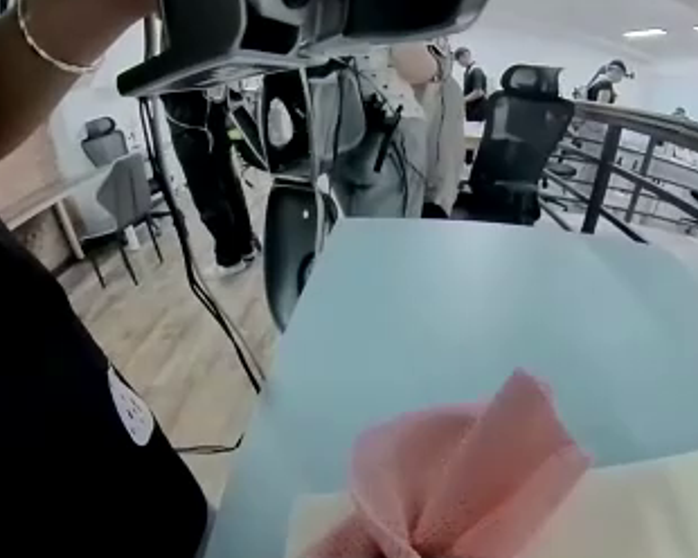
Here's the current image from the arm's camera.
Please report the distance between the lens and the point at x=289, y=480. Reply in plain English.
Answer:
From the lens, the point at x=289, y=480 is about 177 millimeters away.
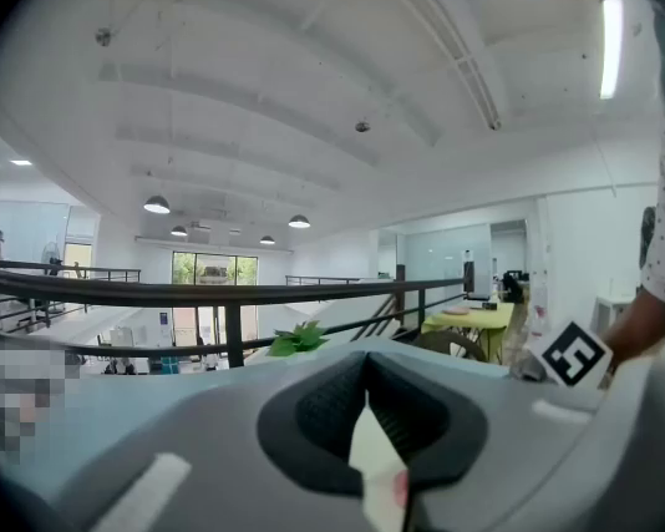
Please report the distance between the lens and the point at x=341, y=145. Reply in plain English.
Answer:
From the lens, the point at x=341, y=145 is about 3630 millimeters away.
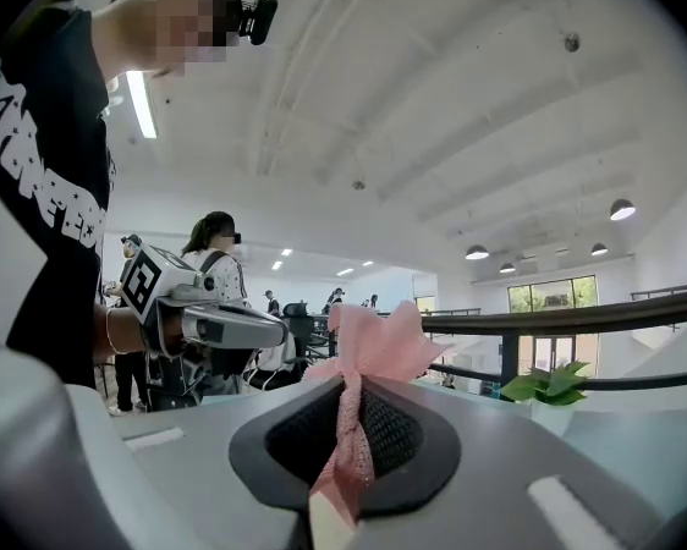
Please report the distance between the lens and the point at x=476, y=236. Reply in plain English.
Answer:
From the lens, the point at x=476, y=236 is about 5214 millimeters away.
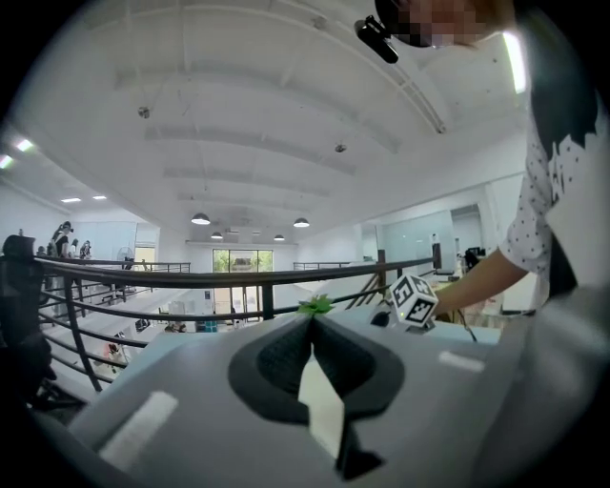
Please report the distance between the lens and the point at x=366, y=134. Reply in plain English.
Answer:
From the lens, the point at x=366, y=134 is about 2589 millimeters away.
